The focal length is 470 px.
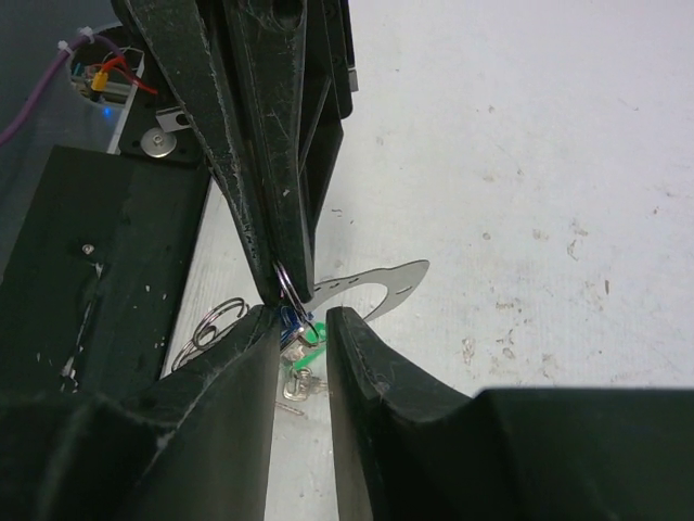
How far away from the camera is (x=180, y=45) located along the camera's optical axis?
121mm

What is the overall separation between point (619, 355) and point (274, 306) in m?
0.357

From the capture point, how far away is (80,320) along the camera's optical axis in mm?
335

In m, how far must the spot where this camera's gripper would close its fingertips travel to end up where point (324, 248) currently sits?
0.241

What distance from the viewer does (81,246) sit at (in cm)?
35.3

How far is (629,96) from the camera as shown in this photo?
0.498 m

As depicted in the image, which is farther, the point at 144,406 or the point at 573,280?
the point at 573,280

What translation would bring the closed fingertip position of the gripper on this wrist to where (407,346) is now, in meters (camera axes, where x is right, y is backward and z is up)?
(0.060, -0.221, -0.049)

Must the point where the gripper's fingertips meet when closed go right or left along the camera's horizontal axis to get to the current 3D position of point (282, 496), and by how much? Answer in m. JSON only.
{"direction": "left", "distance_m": 0.030}

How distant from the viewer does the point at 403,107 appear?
451 mm

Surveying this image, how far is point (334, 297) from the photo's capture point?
0.372 m

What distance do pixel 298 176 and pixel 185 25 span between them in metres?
0.049

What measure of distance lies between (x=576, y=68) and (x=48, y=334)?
0.548 metres

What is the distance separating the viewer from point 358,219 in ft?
1.318

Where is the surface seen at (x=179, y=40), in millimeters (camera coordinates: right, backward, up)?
(-44, -121, 58)

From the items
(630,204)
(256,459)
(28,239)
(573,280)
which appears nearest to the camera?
(256,459)

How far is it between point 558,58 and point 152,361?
49.1 centimetres

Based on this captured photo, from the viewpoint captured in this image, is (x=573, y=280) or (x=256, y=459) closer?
(x=256, y=459)

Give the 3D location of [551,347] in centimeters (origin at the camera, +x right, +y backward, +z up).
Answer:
(16.2, -38.8, -7.0)

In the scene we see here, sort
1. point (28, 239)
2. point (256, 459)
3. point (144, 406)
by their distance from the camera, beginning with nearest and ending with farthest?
point (144, 406) → point (256, 459) → point (28, 239)

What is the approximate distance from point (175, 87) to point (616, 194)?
1.444 ft

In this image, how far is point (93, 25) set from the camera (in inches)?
16.91

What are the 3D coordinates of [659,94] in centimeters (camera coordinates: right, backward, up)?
(32.1, -50.5, 17.0)

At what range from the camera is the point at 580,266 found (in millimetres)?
418

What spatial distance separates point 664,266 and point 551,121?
166mm

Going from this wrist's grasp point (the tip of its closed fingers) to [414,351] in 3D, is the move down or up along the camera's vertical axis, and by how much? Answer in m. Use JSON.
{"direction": "down", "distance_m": 0.052}

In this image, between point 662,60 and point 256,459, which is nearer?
point 256,459
